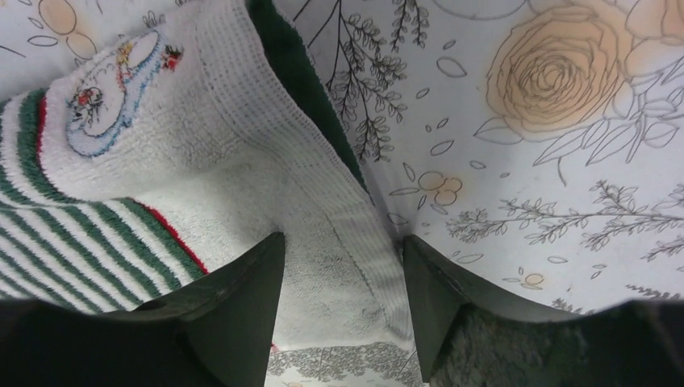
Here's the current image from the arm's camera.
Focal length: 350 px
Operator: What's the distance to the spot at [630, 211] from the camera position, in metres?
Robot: Estimated at 0.130 m.
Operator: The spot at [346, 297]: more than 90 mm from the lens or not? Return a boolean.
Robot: True
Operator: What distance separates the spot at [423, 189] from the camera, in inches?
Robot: The depth is 5.3 in.
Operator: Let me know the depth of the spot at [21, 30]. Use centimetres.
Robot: I'd estimate 11.5 cm.
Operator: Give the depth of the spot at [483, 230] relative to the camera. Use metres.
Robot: That's 0.144 m.
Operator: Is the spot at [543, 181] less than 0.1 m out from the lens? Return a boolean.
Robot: False
